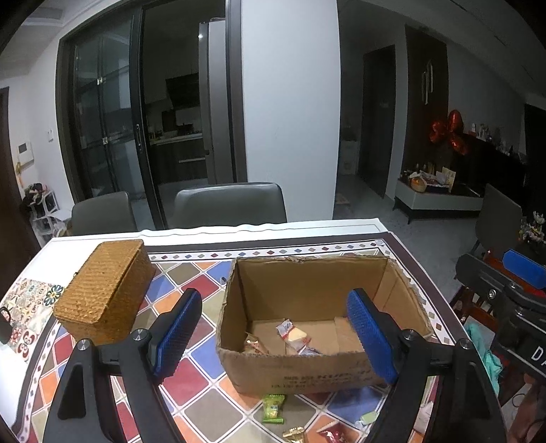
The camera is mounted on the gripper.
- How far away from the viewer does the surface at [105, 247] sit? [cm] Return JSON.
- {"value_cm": 42.2}
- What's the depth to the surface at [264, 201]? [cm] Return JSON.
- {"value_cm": 69.8}
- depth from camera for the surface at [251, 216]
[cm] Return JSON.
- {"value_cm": 69.9}
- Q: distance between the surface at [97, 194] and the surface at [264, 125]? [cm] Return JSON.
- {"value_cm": 151.7}
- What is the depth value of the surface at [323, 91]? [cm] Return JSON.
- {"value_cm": 113.2}
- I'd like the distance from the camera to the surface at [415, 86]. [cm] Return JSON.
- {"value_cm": 164.9}
